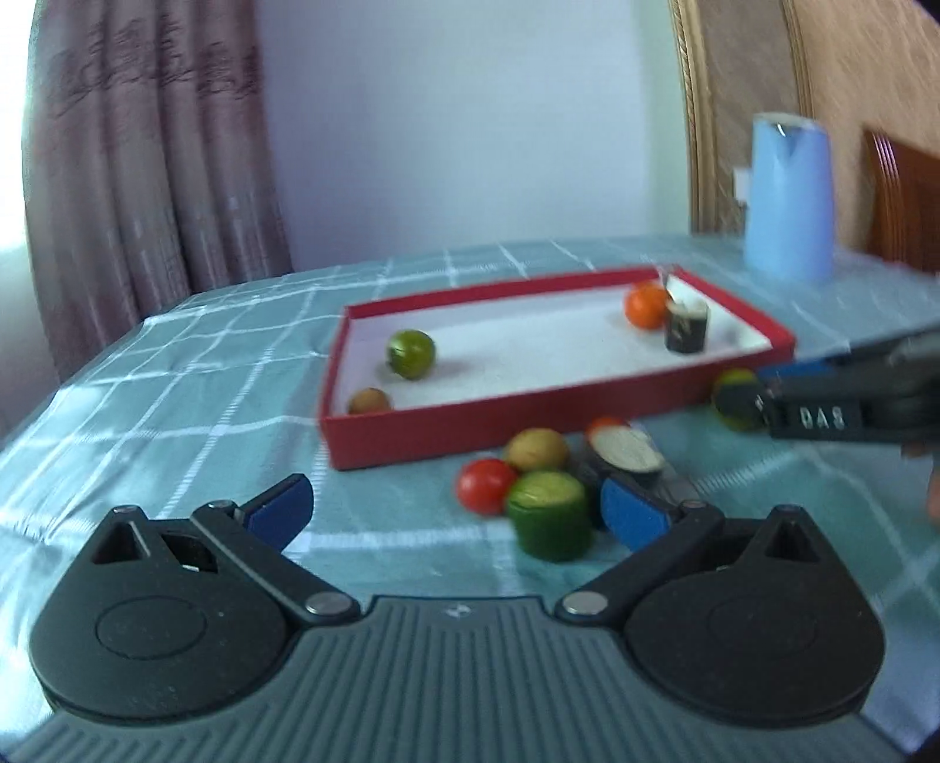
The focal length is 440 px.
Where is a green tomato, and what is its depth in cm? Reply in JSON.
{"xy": [412, 353], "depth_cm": 30.1}
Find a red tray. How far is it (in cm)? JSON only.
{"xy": [550, 351], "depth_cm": 33.5}
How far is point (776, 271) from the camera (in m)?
0.486
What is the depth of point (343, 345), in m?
0.332
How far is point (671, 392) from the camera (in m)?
0.237
